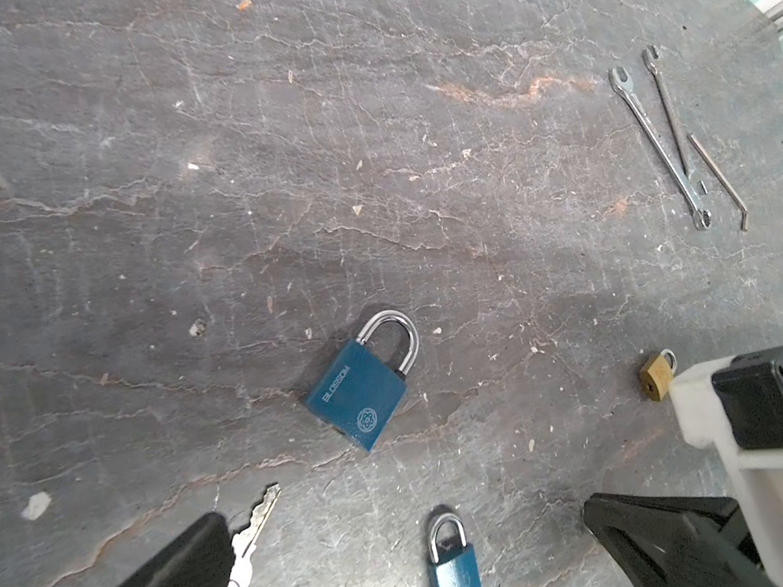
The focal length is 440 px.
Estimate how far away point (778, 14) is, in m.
0.677
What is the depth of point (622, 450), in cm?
30.5
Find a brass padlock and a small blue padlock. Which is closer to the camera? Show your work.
Brass padlock: at (656, 372), depth ≈ 32.5 cm
Small blue padlock: at (357, 393), depth ≈ 20.0 cm
Depths: 20.0 < 32.5
Closer to the camera: small blue padlock
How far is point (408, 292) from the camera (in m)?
0.240
